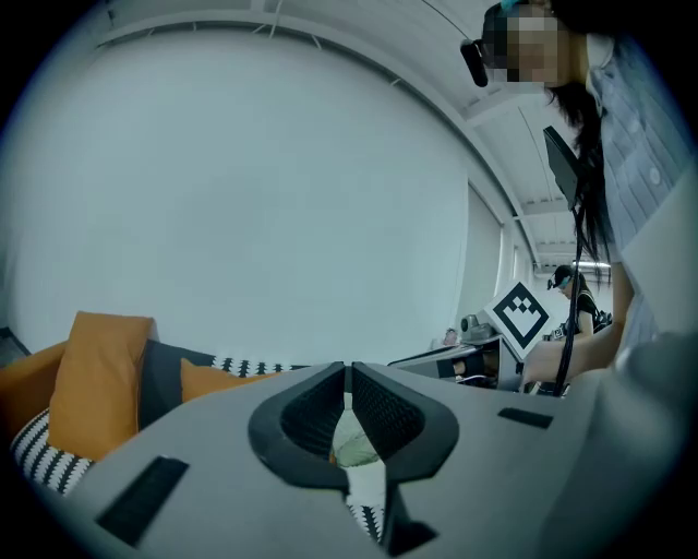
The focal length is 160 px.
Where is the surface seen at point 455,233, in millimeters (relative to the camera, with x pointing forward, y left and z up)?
(1075, -781, 358)

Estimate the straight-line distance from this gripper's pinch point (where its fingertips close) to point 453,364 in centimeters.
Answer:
11.0

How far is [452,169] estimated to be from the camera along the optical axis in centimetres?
105.6

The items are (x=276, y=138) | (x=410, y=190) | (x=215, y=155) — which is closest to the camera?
(x=215, y=155)

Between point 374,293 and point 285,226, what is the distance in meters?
0.502

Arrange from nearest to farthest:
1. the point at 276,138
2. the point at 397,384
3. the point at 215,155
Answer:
the point at 397,384, the point at 215,155, the point at 276,138

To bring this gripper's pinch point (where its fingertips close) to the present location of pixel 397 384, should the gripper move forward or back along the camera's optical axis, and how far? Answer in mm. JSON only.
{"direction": "back", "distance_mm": 35}

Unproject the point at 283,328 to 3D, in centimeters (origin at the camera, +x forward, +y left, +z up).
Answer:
(62.3, 26.7, -18.8)

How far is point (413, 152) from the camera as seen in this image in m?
0.877

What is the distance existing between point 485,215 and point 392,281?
1876 millimetres

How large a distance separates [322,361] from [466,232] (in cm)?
138.8

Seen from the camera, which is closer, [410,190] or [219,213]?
[219,213]

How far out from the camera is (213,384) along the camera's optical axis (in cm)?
36.1

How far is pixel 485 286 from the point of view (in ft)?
5.568

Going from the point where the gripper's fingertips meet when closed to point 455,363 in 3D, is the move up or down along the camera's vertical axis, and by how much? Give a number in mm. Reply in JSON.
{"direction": "down", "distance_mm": 32}

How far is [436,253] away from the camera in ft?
3.236

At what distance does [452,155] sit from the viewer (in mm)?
1066

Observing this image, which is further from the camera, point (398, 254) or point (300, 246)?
point (398, 254)

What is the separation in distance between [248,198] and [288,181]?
176 millimetres

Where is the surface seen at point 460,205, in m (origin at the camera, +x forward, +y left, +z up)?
(1.105, -0.886, 0.604)

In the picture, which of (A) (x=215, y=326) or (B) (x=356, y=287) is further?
(B) (x=356, y=287)

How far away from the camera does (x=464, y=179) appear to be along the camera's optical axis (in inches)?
44.80

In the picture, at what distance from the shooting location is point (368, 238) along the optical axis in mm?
765

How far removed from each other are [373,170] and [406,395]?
3.097ft

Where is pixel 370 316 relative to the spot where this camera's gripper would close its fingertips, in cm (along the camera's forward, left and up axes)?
(68.4, -9.3, -11.7)

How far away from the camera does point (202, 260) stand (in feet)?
1.584

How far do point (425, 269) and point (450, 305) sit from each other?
40.0 cm
